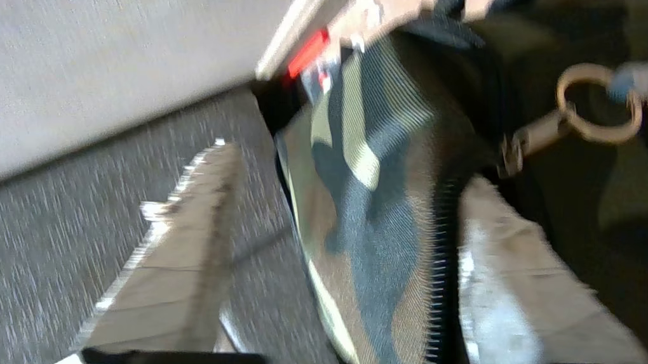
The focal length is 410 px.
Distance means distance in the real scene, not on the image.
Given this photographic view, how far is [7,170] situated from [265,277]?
16.10 inches

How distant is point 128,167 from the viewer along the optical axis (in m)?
0.608

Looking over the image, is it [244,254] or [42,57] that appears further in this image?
[244,254]

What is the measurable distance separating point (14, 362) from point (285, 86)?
0.589 meters

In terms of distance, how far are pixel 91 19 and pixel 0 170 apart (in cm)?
37.0

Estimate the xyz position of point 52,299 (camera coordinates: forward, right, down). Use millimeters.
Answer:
(574, -396, 172)

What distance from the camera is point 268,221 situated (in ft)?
2.182

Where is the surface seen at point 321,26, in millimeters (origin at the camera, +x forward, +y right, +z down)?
(538, -4, -203)

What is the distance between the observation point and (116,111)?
514 millimetres

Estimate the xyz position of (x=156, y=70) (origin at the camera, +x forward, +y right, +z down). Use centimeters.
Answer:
(44.4, -18.6, -12.4)

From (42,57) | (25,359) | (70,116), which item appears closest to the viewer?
(42,57)

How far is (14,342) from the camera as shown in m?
0.556

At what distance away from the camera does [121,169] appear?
23.82 inches

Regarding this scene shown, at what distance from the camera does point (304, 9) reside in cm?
46.3

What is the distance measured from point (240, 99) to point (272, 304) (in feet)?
1.144

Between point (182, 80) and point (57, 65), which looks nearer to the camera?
point (57, 65)

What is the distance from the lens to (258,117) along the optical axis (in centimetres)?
67.1

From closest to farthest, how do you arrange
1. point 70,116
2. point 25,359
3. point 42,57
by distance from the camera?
point 42,57
point 70,116
point 25,359

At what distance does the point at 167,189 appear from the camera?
2.028 ft

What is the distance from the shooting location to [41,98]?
1.208ft

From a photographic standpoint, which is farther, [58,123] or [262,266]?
[262,266]

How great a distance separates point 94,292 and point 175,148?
24.4cm

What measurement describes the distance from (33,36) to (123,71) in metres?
0.134
